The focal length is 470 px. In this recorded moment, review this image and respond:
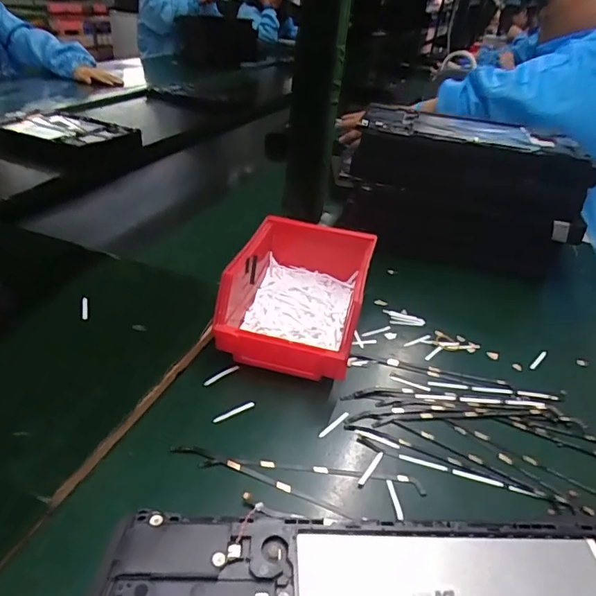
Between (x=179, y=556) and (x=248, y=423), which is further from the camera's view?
(x=248, y=423)

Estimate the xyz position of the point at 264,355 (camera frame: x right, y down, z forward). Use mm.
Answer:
(-25, 44, 352)

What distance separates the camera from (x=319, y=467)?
0.30 m

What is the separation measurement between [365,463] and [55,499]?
7.26 inches

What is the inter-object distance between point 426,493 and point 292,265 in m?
0.24

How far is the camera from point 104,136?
85.2 cm

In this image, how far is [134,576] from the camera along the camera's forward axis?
0.552ft

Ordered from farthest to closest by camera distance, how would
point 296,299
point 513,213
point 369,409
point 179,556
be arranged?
point 513,213 > point 296,299 > point 369,409 > point 179,556

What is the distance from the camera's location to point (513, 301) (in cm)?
50.0

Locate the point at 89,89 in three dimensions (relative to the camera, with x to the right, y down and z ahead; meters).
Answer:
(-0.644, -0.644, 1.441)

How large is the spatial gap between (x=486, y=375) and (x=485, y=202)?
0.20 meters

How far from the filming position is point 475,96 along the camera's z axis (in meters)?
0.68

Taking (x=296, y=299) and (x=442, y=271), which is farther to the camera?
(x=442, y=271)

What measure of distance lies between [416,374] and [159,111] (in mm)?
1241

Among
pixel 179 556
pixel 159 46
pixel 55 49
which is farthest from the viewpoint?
pixel 159 46

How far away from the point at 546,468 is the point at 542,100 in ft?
1.76

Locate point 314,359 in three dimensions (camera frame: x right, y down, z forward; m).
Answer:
(0.012, 0.045, 0.342)

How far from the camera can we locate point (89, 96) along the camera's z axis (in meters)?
1.45

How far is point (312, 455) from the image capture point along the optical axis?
1.010 feet

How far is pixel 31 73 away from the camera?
1.49 meters

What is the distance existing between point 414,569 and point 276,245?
1.031 feet

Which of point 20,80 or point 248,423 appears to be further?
point 20,80

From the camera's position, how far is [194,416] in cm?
32.4
